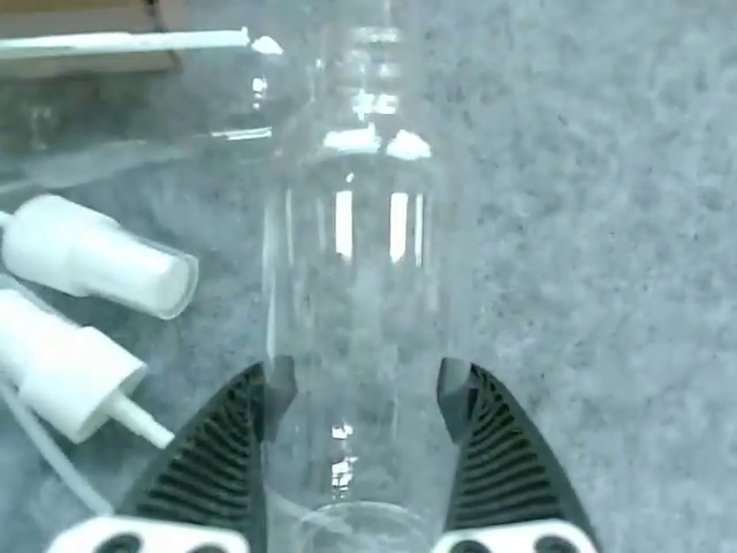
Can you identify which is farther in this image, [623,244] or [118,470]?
[623,244]

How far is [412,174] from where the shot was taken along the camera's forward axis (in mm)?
147

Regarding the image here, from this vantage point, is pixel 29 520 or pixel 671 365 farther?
pixel 671 365

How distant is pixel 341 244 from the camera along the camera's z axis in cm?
13.9

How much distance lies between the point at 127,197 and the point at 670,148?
16.3cm

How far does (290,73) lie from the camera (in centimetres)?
15.9

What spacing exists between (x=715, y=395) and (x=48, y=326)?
17.6 centimetres

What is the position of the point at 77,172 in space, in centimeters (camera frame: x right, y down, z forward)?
(-8.6, -3.0, 14.7)

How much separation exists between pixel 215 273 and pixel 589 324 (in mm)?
105

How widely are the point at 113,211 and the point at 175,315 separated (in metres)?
0.036

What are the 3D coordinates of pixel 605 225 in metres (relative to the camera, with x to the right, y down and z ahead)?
(0.066, -0.015, 0.154)

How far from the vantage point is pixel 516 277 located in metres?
0.148

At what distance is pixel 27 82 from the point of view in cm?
15.3

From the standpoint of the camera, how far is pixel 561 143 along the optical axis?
160mm

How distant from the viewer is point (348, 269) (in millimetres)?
137

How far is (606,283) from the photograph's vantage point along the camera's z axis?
0.150 meters

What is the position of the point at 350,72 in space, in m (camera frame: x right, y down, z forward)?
(-0.009, -0.063, 0.161)

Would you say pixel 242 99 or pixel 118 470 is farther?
pixel 242 99

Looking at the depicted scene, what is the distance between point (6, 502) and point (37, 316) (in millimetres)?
46

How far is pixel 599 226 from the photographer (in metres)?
0.154
